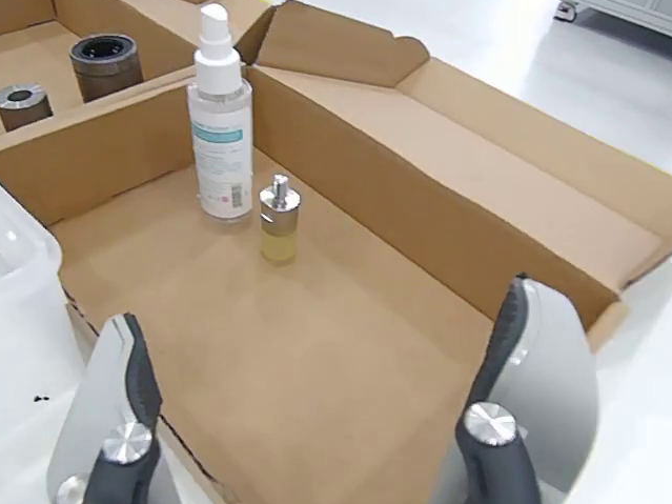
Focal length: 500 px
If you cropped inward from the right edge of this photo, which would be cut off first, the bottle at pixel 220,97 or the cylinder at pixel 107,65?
The bottle

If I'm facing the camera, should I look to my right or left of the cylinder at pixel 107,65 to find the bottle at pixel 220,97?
Left

